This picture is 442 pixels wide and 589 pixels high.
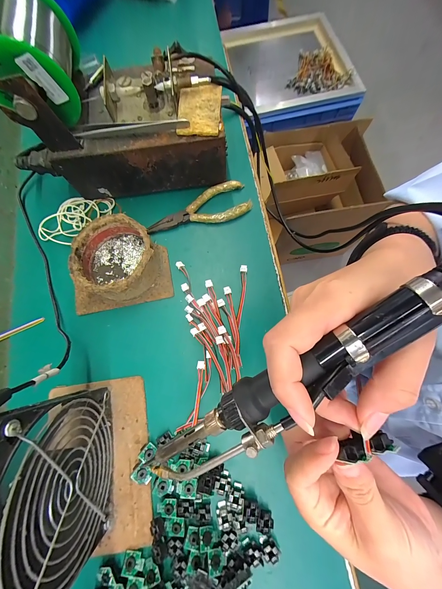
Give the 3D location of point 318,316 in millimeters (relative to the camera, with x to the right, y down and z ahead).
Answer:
(46, 11, 109)

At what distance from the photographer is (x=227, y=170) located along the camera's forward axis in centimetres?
29.7

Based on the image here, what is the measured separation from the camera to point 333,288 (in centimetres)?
11.5

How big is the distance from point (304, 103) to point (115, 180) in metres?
0.878

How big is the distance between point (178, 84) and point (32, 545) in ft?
1.189

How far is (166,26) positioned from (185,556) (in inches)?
28.61

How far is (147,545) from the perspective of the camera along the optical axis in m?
0.203

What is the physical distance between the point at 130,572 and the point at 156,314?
0.728 ft

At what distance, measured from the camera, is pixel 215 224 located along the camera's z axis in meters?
0.280

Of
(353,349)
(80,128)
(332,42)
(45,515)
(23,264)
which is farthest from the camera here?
(332,42)

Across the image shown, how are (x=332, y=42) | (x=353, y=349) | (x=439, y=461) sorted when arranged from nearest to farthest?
(x=353, y=349) → (x=439, y=461) → (x=332, y=42)

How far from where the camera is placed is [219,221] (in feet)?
0.907

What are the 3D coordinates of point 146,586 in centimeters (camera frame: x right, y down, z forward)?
(-6.1, 24.0, 18.8)

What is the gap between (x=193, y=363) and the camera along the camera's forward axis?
0.243m

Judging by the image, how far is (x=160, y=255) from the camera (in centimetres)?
26.9

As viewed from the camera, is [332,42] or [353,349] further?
[332,42]

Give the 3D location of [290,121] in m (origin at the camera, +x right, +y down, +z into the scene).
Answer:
(0.247, -0.613, 0.813)

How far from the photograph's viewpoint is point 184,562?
0.646 feet

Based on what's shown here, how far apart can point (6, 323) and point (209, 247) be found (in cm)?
24.3

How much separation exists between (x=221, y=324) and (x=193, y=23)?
0.508 metres

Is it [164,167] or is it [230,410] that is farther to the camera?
[164,167]

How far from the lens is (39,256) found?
275 mm
